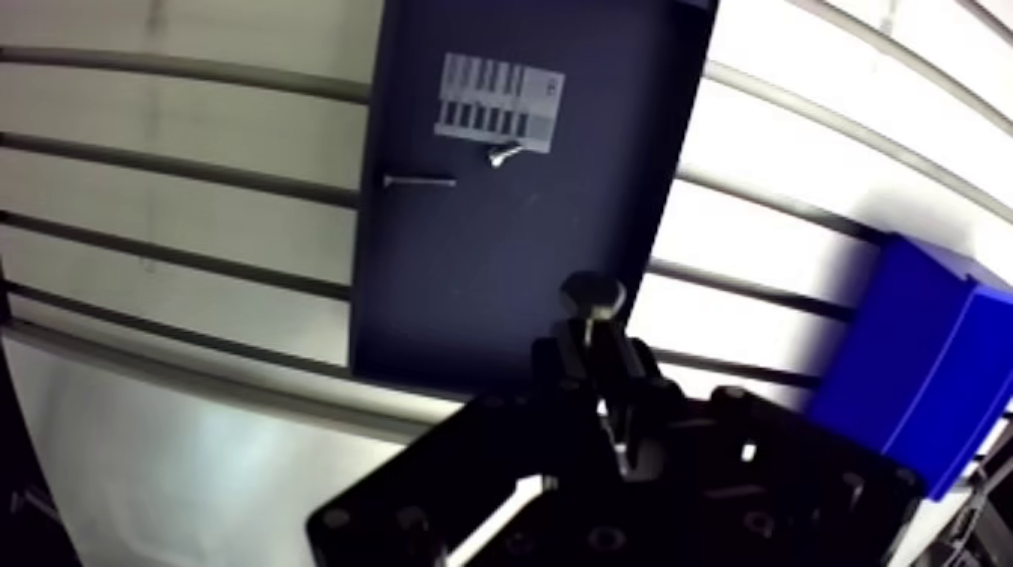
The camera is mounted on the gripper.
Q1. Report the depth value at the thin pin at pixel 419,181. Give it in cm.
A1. 24.6 centimeters

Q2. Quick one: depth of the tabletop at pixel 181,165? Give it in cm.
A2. 25.6 centimeters

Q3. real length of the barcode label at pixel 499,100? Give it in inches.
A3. 2.0 inches

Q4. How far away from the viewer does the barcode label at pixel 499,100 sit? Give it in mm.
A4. 235 millimeters

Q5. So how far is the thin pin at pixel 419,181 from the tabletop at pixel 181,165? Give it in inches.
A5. 4.9 inches

